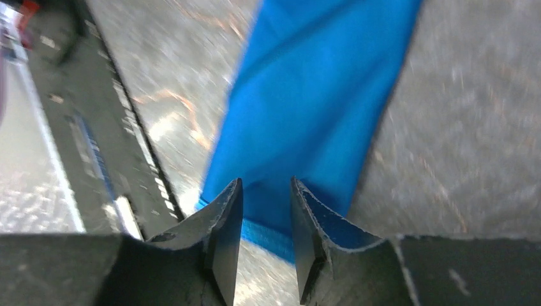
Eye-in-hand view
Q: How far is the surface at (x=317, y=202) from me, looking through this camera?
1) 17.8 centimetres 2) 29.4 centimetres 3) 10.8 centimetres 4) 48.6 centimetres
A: 3
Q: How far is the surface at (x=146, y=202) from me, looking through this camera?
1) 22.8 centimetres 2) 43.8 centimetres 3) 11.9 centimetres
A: 1
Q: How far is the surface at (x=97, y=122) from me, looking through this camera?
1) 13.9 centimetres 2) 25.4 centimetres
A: 2
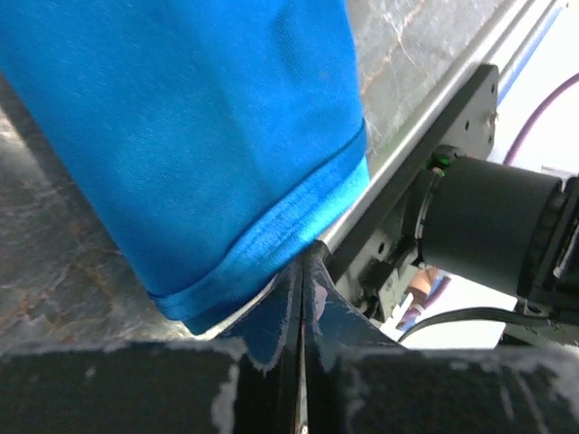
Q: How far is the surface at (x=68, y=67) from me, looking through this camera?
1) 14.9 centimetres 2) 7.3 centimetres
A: 2
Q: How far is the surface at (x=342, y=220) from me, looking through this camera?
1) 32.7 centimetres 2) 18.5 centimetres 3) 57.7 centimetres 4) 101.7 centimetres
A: 2
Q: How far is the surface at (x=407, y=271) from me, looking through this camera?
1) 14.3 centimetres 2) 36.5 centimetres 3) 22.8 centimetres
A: 3
